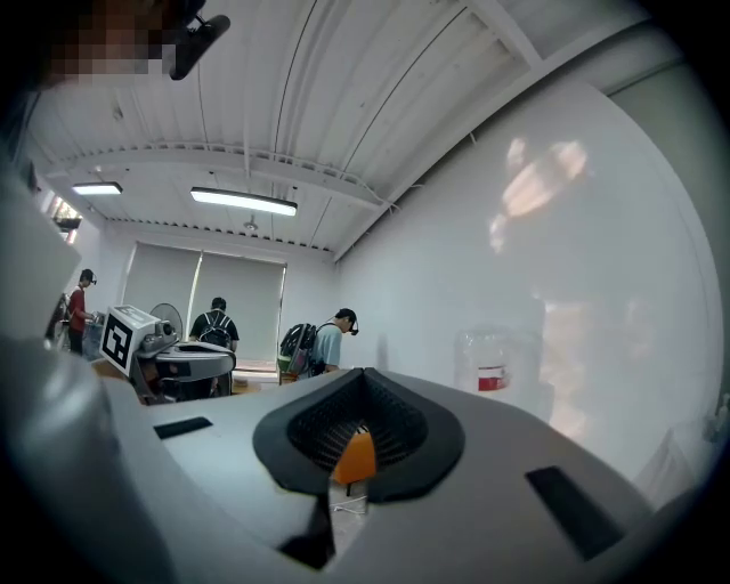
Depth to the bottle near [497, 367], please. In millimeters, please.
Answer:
Depth: 528 mm.
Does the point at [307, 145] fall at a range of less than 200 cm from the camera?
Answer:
yep
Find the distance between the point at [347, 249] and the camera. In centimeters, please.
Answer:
The depth is 274.2 cm.
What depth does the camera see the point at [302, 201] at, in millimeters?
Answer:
About 1876 mm.
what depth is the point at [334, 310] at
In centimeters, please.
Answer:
I'd say 309.8 cm.
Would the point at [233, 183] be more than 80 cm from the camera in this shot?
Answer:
yep
